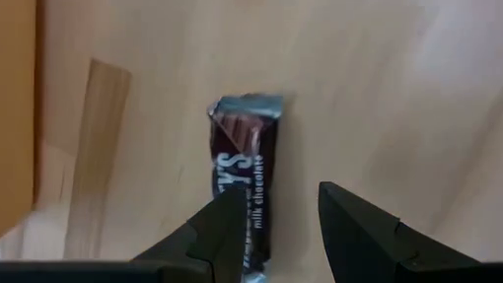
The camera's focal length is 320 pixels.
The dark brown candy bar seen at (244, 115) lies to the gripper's left.
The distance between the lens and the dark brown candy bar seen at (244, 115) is 0.127 m.
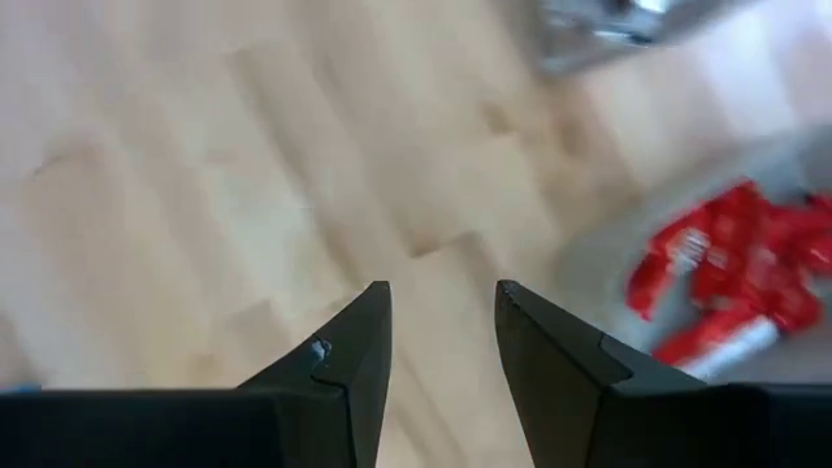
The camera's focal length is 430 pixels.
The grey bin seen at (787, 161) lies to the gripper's right.
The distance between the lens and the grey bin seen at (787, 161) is 0.267 m.
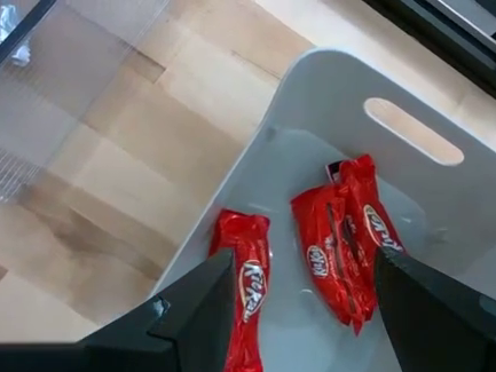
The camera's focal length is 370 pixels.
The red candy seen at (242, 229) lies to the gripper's left.
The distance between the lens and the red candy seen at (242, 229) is 0.202 m.
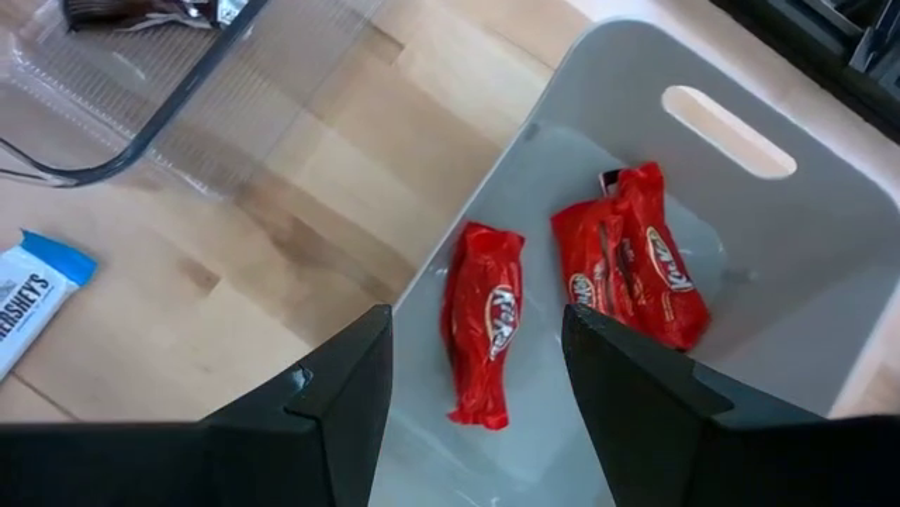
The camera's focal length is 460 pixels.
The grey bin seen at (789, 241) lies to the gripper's right.
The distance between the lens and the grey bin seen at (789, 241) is 0.188 m.
